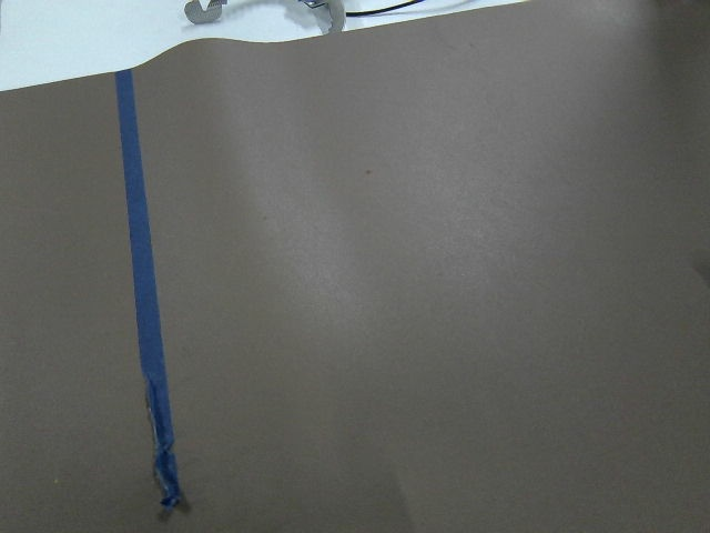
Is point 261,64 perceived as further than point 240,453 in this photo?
Yes

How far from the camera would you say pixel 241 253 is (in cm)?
25.3

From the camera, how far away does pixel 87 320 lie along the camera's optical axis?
235 millimetres

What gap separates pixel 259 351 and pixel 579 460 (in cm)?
14.1

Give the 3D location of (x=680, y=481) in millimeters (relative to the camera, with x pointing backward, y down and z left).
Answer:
(-205, 85, -130)

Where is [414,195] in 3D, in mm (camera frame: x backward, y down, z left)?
(-273, -39, -31)

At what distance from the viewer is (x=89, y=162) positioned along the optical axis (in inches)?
11.04

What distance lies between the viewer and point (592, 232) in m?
0.26

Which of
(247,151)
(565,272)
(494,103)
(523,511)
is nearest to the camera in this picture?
(523,511)

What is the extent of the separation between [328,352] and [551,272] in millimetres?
115

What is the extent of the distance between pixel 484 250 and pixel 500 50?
0.15 m

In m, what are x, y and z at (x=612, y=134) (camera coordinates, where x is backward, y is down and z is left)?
(-0.296, -0.077, -0.148)

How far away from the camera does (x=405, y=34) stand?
0.34 m

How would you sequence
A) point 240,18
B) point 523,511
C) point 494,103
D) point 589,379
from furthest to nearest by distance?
point 240,18 > point 494,103 > point 589,379 > point 523,511

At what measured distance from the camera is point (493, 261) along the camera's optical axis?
0.25 metres

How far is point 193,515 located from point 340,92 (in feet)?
0.77

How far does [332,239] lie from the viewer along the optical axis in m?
0.26

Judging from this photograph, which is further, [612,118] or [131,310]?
[612,118]

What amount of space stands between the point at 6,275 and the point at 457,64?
0.907ft

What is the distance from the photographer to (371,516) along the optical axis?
19.7cm

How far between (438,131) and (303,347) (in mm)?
149

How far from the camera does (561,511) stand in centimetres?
19.9

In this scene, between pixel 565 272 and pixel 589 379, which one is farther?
pixel 565 272
